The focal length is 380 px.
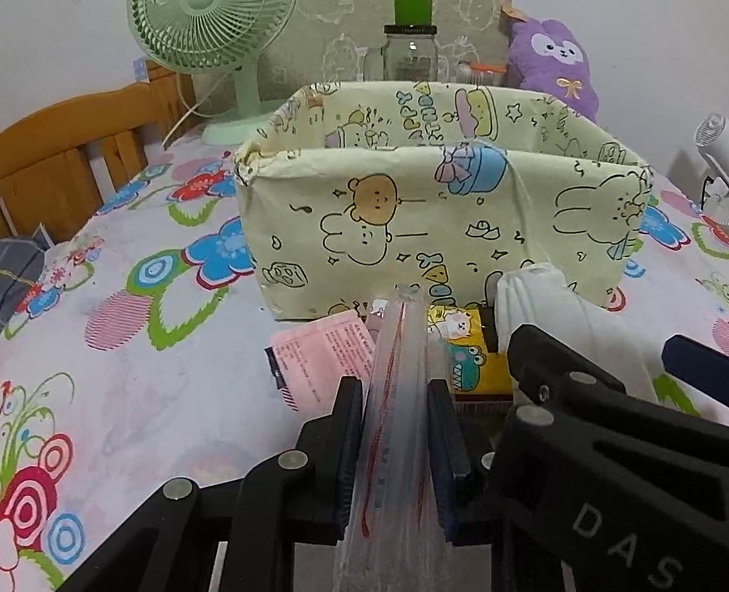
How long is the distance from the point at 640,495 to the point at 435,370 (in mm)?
89

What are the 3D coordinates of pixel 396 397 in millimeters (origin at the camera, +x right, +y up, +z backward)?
(9, -30, -109)

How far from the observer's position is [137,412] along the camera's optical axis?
16.4cm

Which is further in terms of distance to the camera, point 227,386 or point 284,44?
point 284,44

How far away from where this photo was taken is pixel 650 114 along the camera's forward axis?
537 millimetres

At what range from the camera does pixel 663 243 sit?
24.7 cm

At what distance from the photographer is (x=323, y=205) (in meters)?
0.150

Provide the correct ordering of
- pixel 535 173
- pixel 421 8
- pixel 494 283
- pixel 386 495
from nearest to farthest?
pixel 386 495, pixel 535 173, pixel 494 283, pixel 421 8

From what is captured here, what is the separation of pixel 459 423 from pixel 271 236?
0.364 feet

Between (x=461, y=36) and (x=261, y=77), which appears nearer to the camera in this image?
(x=461, y=36)

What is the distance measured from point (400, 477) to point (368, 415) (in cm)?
2.1

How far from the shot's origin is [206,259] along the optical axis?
0.850 feet

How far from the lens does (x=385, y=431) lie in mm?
103

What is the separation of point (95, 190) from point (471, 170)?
85.3cm

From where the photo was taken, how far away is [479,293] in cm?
18.1

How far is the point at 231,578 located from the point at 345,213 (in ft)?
0.439

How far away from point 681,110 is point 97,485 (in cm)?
100.7

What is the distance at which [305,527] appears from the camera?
0.217 feet

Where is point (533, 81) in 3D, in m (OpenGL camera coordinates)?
(0.239, 0.310, -0.442)

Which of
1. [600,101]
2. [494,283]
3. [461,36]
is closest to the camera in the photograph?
[494,283]

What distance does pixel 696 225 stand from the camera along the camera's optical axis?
0.891 ft

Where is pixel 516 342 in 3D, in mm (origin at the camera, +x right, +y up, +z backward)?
(50, -16, -117)

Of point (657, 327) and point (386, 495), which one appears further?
point (657, 327)
